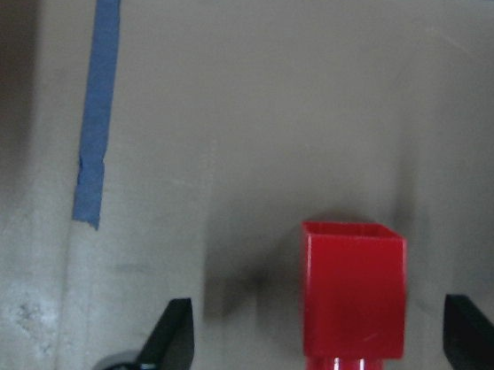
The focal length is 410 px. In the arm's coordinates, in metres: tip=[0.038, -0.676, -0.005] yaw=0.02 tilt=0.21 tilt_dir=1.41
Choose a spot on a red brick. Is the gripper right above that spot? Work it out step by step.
Red brick: pixel (356, 298)
Going straight down, the gripper lands at: (315, 305)
Gap right in the image ≈ 0.009 m
Gap up in the image ≈ 0.011 m
Image right, in the arm's axes = (cos(yaw), sin(yaw)) = (cos(0.02), sin(0.02)) = (1.000, 0.020)
Image up, in the arm's axes = (-sin(yaw), cos(yaw)) = (-0.020, 1.000)
Move = gap right * image right + gap up * image up = 0.009 * (1.000, 0.020) + 0.011 * (-0.020, 1.000) = (0.009, 0.011) m
New position = tip + move = (0.038, -0.676) + (0.009, 0.011) = (0.047, -0.665) m
Distance to move = sqrt(0.009^2 + 0.011^2) = 0.014 m
Lined up (within 0.02 m)? 0.014 < 0.02, so yes
